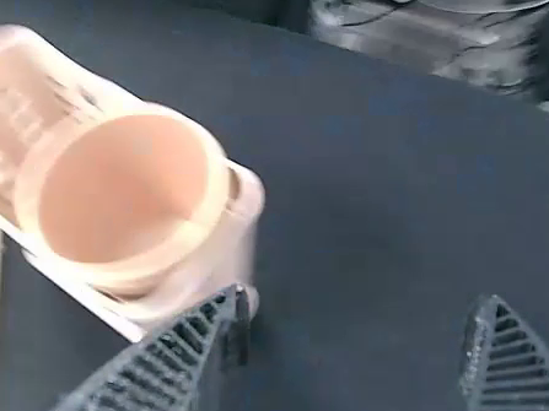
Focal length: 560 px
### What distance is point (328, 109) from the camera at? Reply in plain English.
The depth is 42 centimeters.

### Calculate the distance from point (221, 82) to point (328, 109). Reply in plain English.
Close to 8 centimeters.

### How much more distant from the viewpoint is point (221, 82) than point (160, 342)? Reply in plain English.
Around 31 centimeters, I think.

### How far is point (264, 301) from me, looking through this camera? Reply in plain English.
36 centimeters.

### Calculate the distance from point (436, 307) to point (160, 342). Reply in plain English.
That's roughly 30 centimeters.

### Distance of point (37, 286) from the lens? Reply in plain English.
Point (37, 286) sits about 35 centimeters away.

